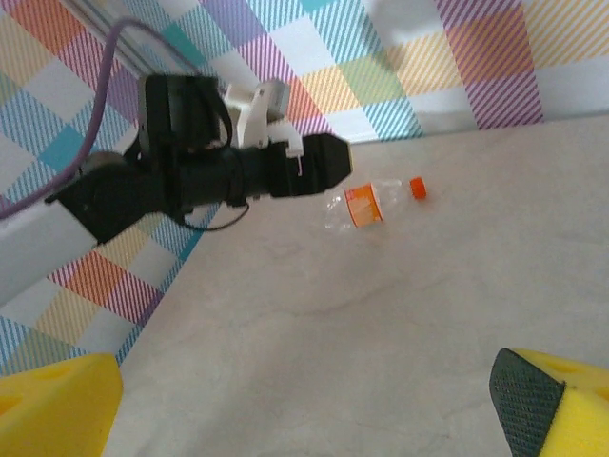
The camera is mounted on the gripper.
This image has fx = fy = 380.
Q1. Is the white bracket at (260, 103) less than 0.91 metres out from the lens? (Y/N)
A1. Y

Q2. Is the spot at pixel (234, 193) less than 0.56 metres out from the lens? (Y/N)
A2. Y

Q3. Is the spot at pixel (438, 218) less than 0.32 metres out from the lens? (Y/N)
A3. N

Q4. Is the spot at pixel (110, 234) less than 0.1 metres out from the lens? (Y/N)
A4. N

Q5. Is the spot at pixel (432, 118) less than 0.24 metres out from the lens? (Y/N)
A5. N

